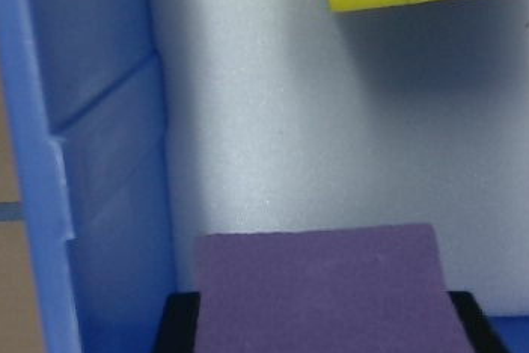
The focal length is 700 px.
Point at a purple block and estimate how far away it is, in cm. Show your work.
Position in the image: (330, 337)
Opposite edges: (196, 333), (464, 333)
Size in pixels = 464 − 196 = 268 px
True size ≈ 5.0 cm
Distance from the camera = focal length × true size ÷ size in pixels = 700 × 5.0 ÷ 268 = 13.1 cm
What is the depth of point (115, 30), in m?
0.243
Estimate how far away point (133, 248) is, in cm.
25.3
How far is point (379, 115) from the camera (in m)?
0.285
